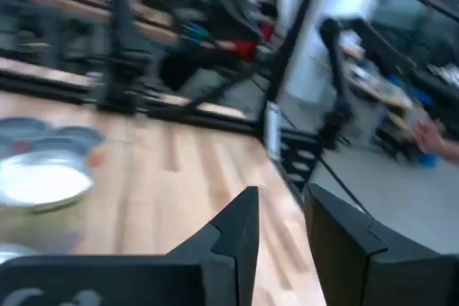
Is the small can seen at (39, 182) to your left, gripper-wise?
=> Yes.
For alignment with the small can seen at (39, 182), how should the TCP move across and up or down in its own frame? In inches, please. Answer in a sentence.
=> You'd move 7.0 inches left and 1.9 inches down.
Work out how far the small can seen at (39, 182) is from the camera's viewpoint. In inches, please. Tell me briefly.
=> 8.9 inches from the camera.
